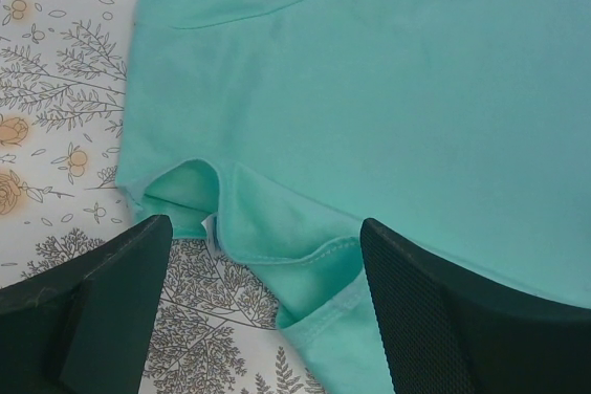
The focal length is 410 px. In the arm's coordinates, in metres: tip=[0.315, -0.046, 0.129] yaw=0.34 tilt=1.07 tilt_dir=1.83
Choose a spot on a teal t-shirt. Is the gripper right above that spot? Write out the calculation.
Teal t-shirt: at (320, 89)
Spot straight below the gripper: (237, 239)
Offset right in the image ≈ 0.054 m
Offset up in the image ≈ 0.101 m
Image right, in the arm's axes = (cos(yaw), sin(yaw)) = (cos(0.34), sin(0.34)) = (0.943, 0.333)
Image up, in the arm's axes = (-sin(yaw), cos(yaw)) = (-0.333, 0.943)
Move = offset right × image right + offset up × image up = 0.054 × (0.943, 0.333) + 0.101 × (-0.333, 0.943) = (0.017, 0.113) m
New position = tip + move = (0.315, -0.046) + (0.017, 0.113) = (0.332, 0.067) m
Distance to move = √(0.017² + 0.113²) = 0.114 m
Lined up (within 0.02 m)? 0.114 ≥ 0.02, so no
